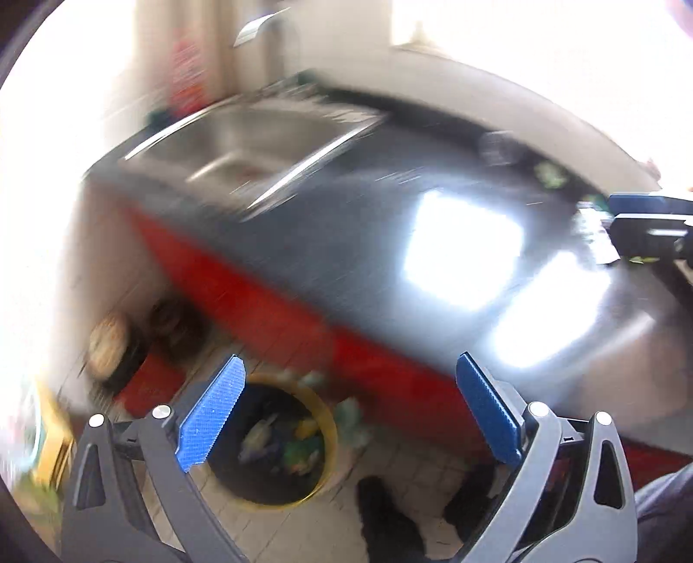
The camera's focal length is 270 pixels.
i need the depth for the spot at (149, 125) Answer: Roughly 546 millimetres.
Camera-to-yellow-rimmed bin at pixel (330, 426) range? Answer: Roughly 398 millimetres.
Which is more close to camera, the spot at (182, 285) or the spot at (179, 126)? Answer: The spot at (179, 126).
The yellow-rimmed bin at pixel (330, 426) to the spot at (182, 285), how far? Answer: Roughly 666 millimetres.
